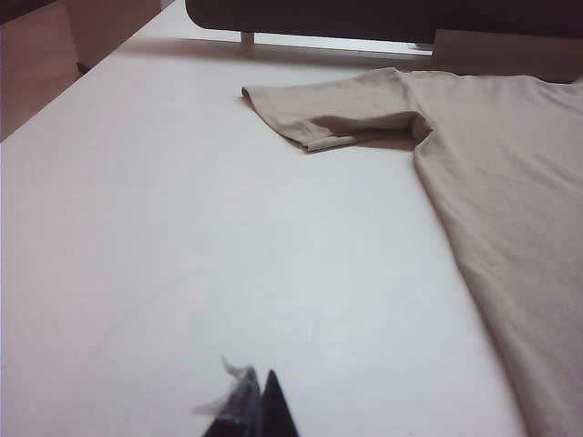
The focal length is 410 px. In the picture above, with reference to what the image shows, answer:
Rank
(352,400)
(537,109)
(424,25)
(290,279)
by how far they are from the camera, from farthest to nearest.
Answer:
(424,25), (537,109), (290,279), (352,400)

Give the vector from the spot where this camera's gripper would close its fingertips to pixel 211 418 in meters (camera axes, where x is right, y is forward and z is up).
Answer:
(-0.035, 0.114, -0.062)

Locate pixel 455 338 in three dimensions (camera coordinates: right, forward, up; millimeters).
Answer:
(96, 255, -73)

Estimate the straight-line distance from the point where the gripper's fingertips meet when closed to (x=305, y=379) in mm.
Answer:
144

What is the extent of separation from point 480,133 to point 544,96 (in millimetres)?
196

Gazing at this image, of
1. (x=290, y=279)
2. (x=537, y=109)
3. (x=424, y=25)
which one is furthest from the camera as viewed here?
(x=424, y=25)

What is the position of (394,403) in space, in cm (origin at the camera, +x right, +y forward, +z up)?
(5.1, 22.0, -9.8)

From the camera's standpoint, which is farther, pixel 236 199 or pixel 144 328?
pixel 236 199

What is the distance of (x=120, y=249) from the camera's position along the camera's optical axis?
0.995ft

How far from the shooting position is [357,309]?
27.0 cm

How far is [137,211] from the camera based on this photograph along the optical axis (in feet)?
1.12

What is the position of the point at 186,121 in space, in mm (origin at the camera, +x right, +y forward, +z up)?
(-131, 481, 114)

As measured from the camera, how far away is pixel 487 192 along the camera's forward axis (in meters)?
0.38

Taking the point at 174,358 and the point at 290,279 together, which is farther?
the point at 290,279

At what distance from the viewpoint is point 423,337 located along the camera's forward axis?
0.26 meters

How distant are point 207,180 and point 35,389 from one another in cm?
21.5

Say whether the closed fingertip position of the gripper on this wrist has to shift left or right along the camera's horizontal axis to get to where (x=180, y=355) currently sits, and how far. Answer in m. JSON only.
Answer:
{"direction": "left", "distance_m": 0.058}

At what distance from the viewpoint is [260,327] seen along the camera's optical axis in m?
0.25

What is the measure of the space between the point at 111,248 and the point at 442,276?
0.791 ft

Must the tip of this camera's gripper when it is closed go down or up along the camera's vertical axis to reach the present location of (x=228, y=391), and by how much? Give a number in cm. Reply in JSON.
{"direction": "down", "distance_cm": 5.3}

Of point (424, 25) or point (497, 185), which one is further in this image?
point (424, 25)

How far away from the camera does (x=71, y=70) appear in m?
2.16

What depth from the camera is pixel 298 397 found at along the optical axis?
220 mm

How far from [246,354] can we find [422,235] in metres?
0.17

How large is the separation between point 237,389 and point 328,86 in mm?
467

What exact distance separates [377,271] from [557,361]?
0.12 m

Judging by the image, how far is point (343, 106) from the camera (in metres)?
0.53
